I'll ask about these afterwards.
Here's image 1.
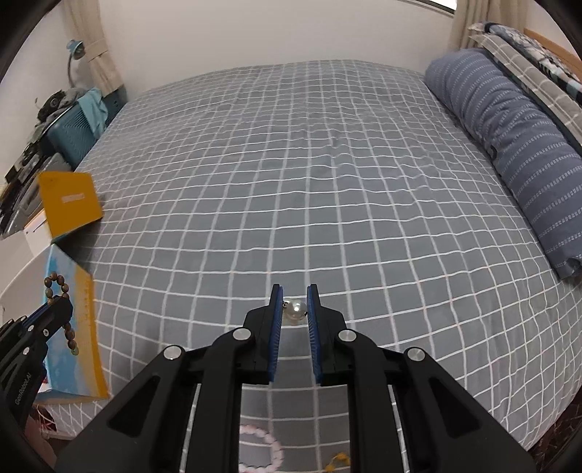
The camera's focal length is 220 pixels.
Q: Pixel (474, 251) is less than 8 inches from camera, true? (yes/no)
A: no
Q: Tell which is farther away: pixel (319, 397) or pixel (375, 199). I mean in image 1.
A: pixel (375, 199)
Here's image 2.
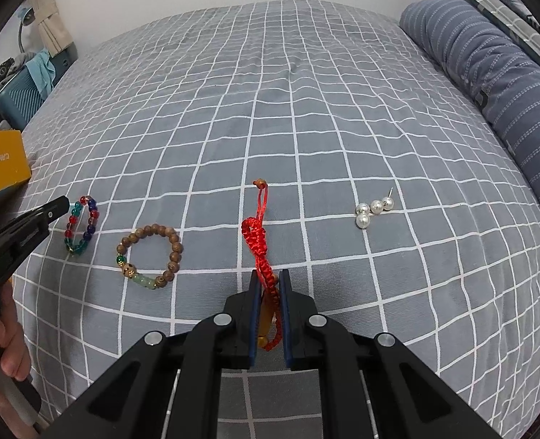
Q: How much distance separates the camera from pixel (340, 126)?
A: 9.4 inches
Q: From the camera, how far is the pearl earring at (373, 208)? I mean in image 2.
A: 6.8 inches
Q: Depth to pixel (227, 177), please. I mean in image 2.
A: 7.8 inches
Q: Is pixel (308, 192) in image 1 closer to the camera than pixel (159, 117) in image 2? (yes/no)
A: no
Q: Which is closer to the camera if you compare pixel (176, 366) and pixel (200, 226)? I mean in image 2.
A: pixel (176, 366)
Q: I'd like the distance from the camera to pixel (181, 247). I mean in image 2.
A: 6.3 inches
